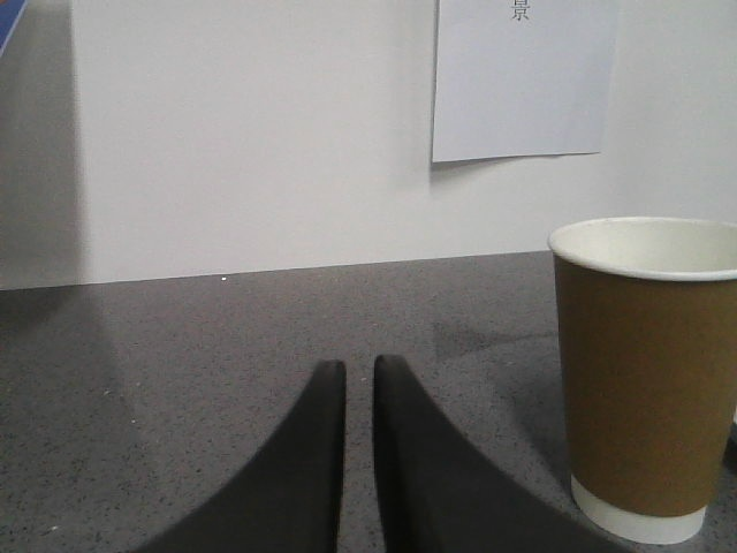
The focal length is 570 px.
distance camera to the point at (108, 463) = 301 mm
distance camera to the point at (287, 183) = 623 mm
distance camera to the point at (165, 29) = 571 mm
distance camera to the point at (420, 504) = 68 mm
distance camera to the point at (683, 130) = 640 mm
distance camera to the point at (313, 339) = 440 mm
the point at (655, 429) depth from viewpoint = 229 mm
